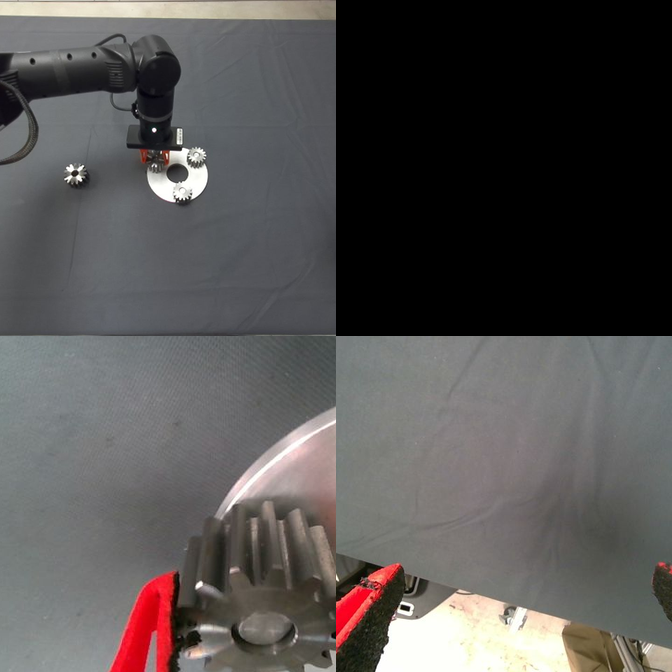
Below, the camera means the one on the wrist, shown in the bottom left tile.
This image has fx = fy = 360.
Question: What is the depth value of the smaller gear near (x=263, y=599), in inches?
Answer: around 3.0 inches

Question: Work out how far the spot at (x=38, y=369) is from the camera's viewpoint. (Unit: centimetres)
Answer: around 9.4 centimetres

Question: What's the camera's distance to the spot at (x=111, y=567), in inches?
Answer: around 5.0 inches

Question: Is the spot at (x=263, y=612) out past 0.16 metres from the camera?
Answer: no

